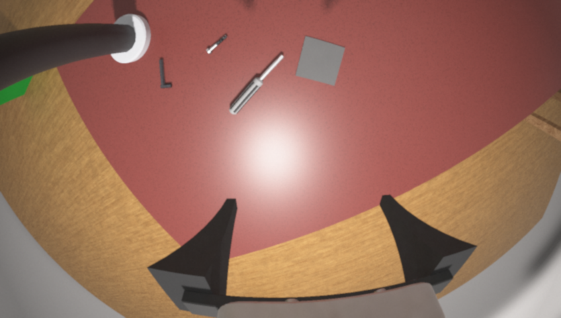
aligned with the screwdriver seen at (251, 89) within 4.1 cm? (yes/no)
No.
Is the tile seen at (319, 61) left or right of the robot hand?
right
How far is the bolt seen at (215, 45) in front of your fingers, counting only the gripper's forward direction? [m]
0.251
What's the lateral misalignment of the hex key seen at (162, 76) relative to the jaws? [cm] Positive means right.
-22.3
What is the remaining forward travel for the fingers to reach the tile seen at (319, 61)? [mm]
261
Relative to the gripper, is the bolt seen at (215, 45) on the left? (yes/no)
Yes.
